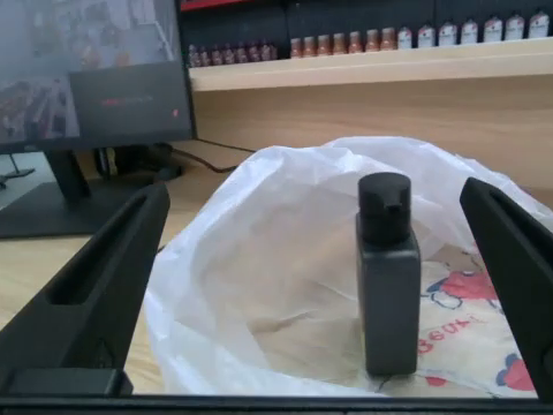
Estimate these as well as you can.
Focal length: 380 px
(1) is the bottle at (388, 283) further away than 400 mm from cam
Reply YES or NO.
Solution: NO
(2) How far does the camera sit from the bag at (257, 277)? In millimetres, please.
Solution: 312 mm
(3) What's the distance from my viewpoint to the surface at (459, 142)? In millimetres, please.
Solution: 494 mm
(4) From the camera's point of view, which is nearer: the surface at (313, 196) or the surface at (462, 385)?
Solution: the surface at (462, 385)
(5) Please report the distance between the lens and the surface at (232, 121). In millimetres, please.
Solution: 634 mm
